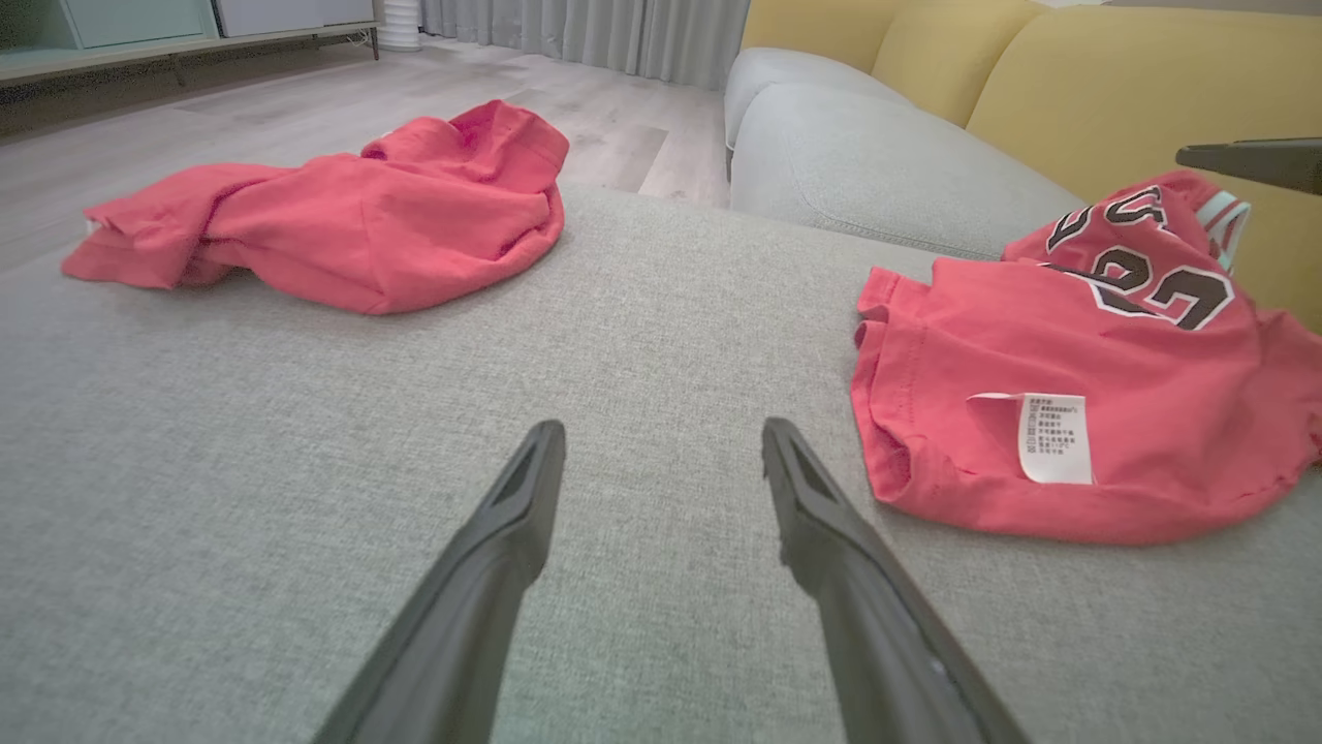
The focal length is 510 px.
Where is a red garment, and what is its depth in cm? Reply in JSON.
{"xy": [378, 234], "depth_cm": 20.0}
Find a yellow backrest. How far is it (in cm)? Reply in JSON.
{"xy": [1122, 84], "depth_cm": 85.2}
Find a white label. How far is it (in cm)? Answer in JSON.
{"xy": [1053, 447], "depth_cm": 18.4}
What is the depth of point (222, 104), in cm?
153.8
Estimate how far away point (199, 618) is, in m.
0.123
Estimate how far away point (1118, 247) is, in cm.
28.7
